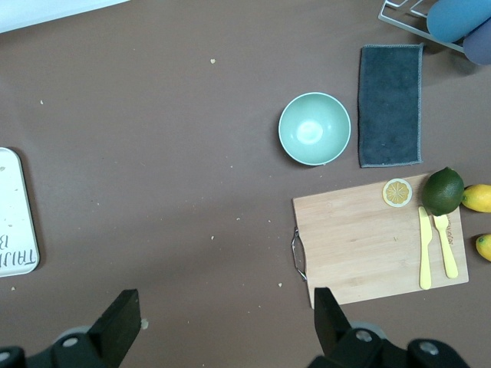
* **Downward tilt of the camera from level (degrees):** 86
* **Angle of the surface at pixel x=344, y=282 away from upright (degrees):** 90
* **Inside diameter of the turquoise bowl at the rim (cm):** 12.5
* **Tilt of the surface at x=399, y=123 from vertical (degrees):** 90
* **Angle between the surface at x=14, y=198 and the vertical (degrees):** 88
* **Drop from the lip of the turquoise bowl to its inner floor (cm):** 3.5
